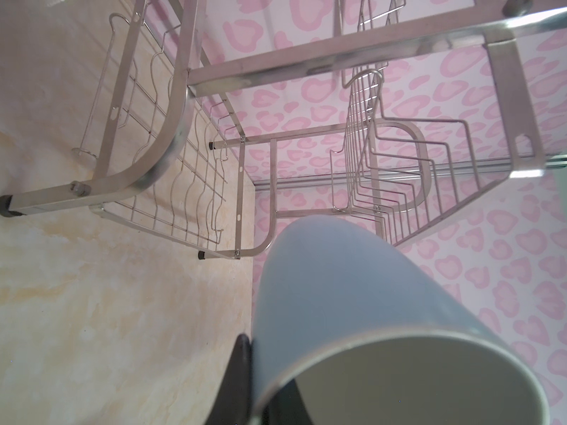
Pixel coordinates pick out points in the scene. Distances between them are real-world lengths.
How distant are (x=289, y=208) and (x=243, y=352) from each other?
839 millimetres

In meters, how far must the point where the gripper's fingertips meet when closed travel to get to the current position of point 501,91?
0.161

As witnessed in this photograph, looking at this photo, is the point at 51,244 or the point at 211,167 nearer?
the point at 51,244

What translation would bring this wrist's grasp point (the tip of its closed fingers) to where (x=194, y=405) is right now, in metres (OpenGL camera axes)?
(-0.149, -0.273, -0.316)

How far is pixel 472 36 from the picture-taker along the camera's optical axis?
0.132m

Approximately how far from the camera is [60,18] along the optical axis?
0.203 metres

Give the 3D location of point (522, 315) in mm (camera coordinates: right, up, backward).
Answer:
(662, -270, -748)

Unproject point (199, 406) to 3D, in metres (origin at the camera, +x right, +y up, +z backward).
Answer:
(-0.157, -0.336, -0.426)

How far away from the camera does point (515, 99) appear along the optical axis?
0.126 metres

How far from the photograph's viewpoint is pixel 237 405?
0.060 meters

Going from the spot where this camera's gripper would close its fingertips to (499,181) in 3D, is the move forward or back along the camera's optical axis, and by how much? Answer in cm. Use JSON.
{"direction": "forward", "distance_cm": 3.6}

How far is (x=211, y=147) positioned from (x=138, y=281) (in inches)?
12.51

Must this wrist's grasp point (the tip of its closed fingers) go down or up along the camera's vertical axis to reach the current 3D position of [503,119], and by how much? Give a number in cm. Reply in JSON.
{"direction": "up", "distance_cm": 9.2}

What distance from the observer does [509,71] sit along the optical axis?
5.10 inches

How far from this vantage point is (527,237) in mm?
791

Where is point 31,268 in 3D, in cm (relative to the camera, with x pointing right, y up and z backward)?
(-20.7, -4.3, -17.2)

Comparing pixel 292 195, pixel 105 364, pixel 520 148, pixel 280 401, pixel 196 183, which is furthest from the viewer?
pixel 292 195

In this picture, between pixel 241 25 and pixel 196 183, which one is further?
pixel 196 183

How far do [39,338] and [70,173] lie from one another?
13.8cm

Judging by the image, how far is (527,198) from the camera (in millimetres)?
814

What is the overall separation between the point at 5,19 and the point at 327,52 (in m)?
0.249

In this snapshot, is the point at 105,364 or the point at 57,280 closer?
the point at 57,280

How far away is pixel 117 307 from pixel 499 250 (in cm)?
99.0

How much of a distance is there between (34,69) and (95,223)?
0.450 ft

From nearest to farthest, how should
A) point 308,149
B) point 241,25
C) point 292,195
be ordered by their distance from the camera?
point 241,25
point 308,149
point 292,195

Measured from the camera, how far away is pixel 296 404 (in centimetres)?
6.2

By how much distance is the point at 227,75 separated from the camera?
0.146m
